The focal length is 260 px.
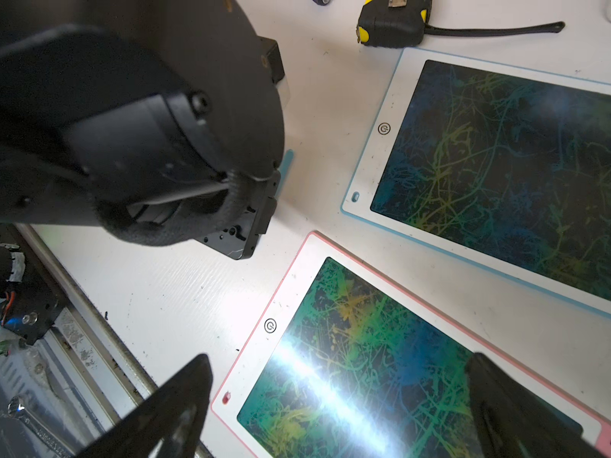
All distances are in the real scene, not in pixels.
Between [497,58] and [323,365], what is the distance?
12.98 inches

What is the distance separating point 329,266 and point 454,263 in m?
0.114

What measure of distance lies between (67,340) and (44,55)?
364 mm

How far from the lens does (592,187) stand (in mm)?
192

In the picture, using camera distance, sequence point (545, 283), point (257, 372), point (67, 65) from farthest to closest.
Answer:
point (257, 372) > point (545, 283) > point (67, 65)

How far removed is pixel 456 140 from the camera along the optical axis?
0.771 ft

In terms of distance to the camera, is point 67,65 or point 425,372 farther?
point 425,372

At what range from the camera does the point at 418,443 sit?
0.198 metres

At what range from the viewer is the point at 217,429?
0.833 ft

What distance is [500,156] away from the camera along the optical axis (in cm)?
21.9

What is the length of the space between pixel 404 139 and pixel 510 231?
0.125 meters

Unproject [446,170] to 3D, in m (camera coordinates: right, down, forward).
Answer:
(0.136, -0.052, 0.232)

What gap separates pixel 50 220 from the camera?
0.433 feet

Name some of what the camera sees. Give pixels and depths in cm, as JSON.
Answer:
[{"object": "pink-framed tablet", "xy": [359, 356], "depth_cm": 22.5}, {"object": "blue-framed tablet", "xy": [519, 191], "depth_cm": 20.9}, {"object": "power symbol", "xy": [383, 129], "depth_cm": 26.0}, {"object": "like power sign", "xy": [270, 326], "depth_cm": 25.5}]

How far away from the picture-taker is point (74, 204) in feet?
0.437

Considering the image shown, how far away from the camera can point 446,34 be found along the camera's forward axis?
253mm

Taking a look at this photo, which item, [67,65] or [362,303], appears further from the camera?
[362,303]

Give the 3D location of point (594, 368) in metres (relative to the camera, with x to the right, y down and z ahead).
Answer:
(0.219, 0.099, 0.172)
